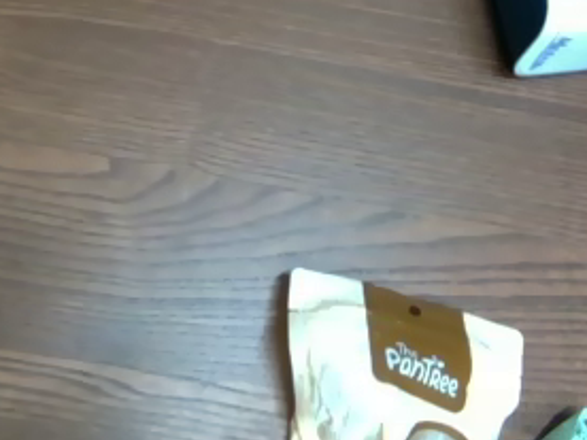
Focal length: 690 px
Prompt: Which of the two, point (154, 254) or point (434, 120), is further from the camera?
a. point (434, 120)
b. point (154, 254)
Response: a

Prompt: Which of the two, point (409, 264) or the pouch at pixel (407, 409), is further from the camera?
a. the pouch at pixel (407, 409)
b. point (409, 264)
Response: b

Prompt: I'd like the distance from the camera to point (524, 413).
a. 80.4 centimeters
b. 44.7 centimeters
Response: b

Prompt: Let me know the depth of point (575, 398).
a. 72.2 centimeters
b. 45.9 centimeters
Response: b

Prompt: Give the depth of point (456, 368) relative to the camera.
a. 17.9 centimeters
b. 41.1 centimeters
c. 27.2 centimeters
d. 11.9 centimeters
Response: b

Prompt: Please tell me the depth of point (241, 128) as seen from the camera.
a. 189.5 centimeters
b. 90.7 centimeters
c. 20.8 centimeters
d. 43.4 centimeters
Response: d

Prompt: How long would a straight line from point (456, 368) to point (524, 413) be?
a. 6.8 centimeters
b. 9.8 centimeters
c. 14.2 centimeters
d. 4.7 centimeters
Response: a

